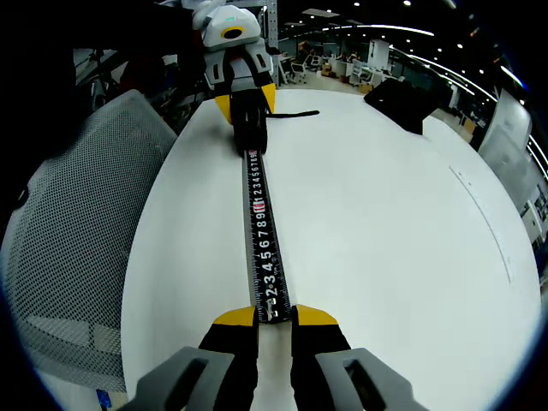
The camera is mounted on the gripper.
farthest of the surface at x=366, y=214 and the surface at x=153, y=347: The surface at x=366, y=214
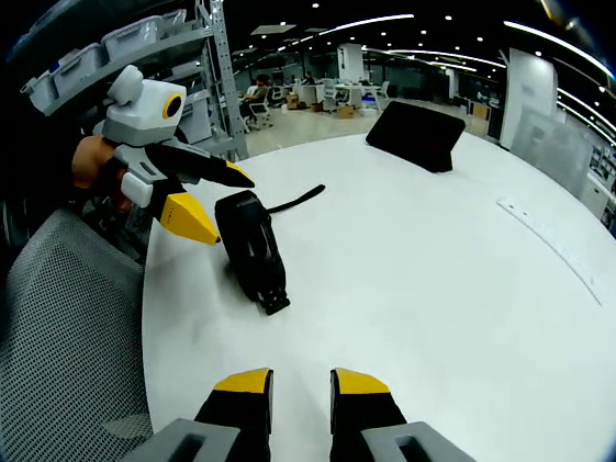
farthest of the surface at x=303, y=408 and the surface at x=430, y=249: The surface at x=430, y=249
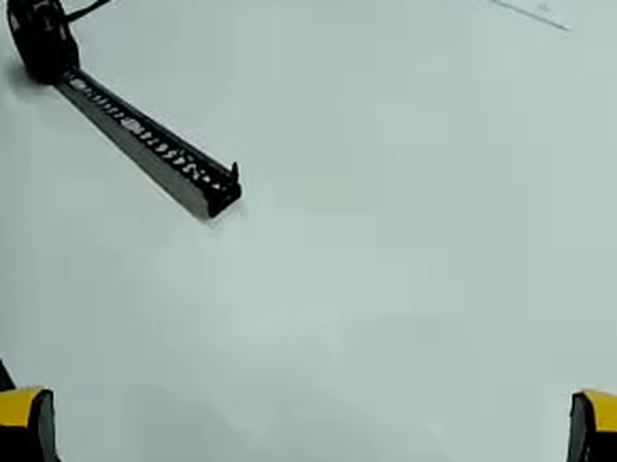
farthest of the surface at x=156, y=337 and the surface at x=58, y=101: The surface at x=58, y=101
